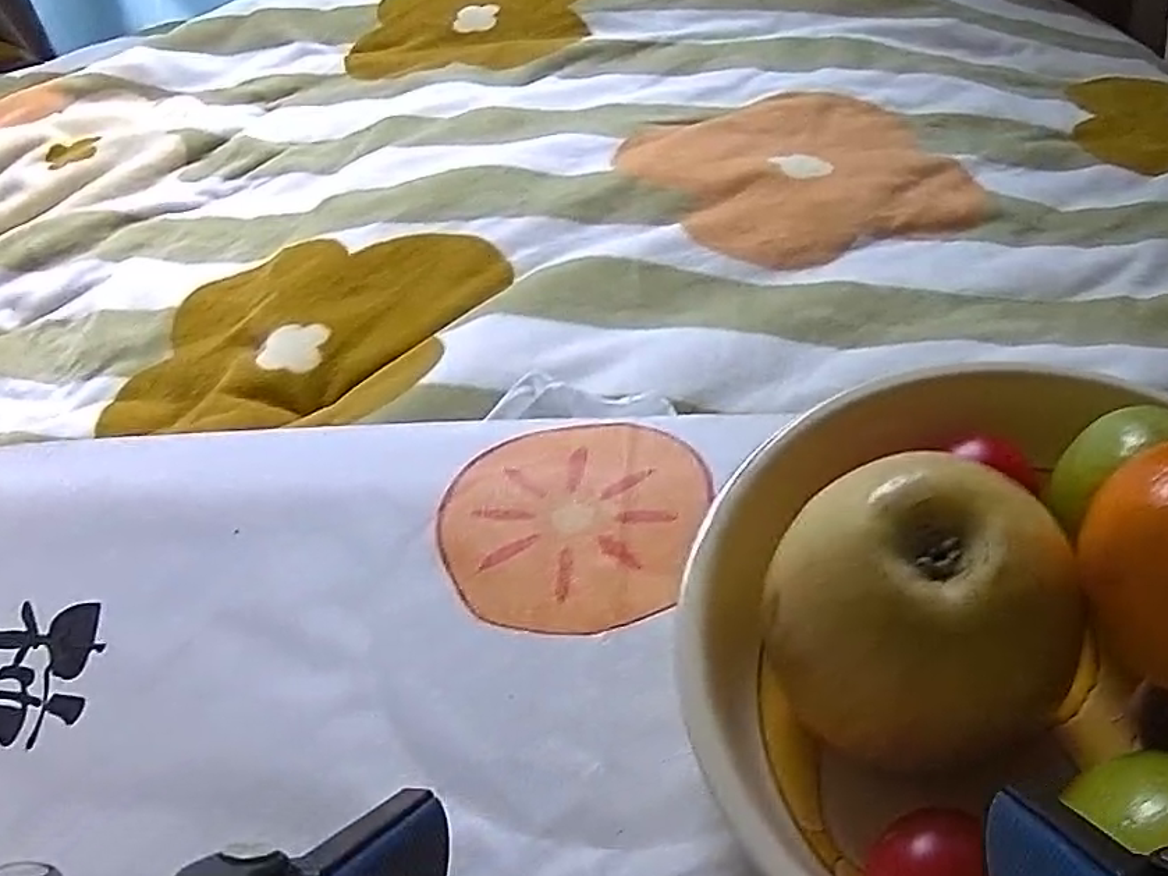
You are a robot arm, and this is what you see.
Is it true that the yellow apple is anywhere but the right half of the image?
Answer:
no
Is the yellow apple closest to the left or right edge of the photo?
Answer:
right
